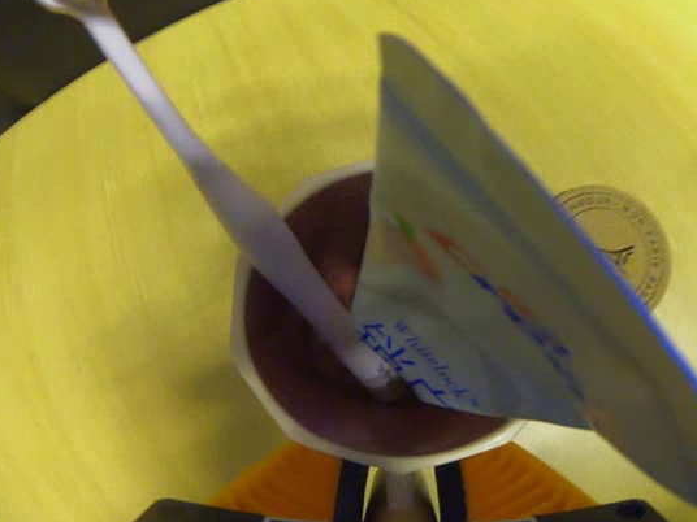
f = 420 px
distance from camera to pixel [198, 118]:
11 inches
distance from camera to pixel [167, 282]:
10 inches
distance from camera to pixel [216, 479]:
8 inches
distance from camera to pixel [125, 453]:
9 inches
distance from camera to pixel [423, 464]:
3 inches
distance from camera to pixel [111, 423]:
9 inches
